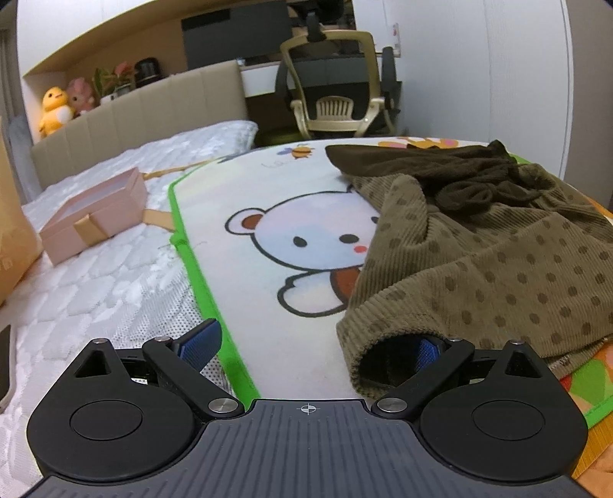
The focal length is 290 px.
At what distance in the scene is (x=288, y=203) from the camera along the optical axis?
0.368 metres

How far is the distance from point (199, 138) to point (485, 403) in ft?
3.917

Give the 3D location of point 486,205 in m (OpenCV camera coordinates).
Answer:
(0.190, -0.051, 0.260)

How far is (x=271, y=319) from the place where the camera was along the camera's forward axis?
0.690 ft

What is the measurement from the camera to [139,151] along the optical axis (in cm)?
116.6

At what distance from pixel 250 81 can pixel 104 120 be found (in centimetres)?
87.7

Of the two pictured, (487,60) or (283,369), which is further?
(487,60)

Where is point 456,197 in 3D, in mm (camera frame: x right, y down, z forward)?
(162, -61, 280)

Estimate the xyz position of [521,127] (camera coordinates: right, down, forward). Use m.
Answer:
(0.751, -0.442, 0.730)

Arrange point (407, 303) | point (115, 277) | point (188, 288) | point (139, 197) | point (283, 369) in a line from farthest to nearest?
point (139, 197), point (115, 277), point (188, 288), point (283, 369), point (407, 303)

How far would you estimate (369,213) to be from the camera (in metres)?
0.326

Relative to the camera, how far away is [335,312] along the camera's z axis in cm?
21.0

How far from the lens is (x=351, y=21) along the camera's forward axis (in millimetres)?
1389

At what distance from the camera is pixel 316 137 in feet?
4.619

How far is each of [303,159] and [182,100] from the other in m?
1.176

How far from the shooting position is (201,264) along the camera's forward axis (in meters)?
0.276

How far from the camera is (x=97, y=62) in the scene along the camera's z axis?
1.351 meters

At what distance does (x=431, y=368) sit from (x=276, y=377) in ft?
0.385

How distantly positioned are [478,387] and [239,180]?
0.462m

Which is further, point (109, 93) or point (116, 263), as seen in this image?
point (109, 93)

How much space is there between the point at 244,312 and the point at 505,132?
1.114 m

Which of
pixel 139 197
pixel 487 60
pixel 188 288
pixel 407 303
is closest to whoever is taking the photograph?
pixel 407 303

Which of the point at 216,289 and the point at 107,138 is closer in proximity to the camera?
the point at 216,289
